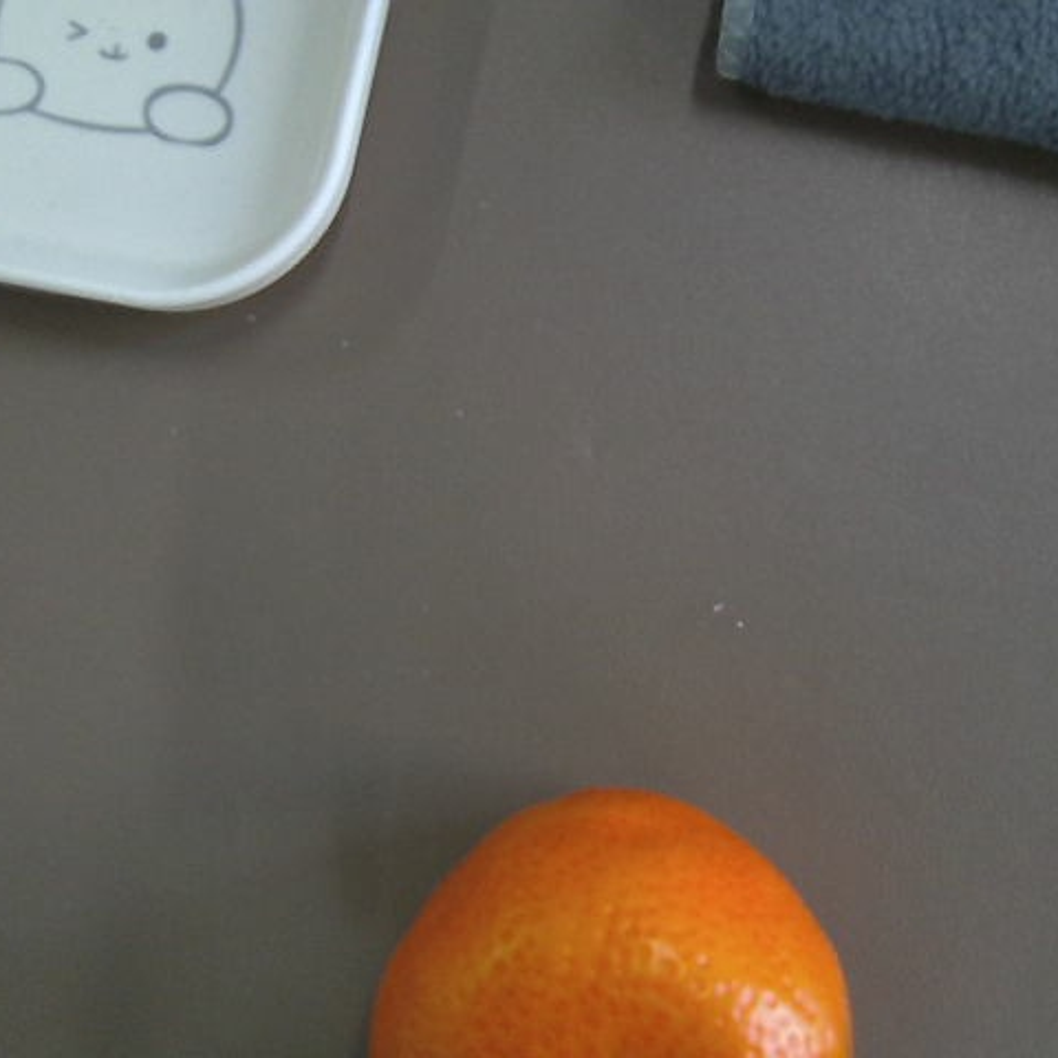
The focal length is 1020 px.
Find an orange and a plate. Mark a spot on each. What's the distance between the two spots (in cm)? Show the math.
Orange: at (613, 926), depth ≈ 13.8 cm
Plate: at (128, 153), depth ≈ 20.4 cm
Offset across the image ≈ 16.0 cm
Depth offset = 20.4 - 13.8 = 6.6 cm
Straight-line distance = √(offset across the image² + depth offset²) = √(16.0² + 6.6²) = 17.3 cm
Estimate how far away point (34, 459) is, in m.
0.20
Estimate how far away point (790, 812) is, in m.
0.19
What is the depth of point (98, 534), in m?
0.20
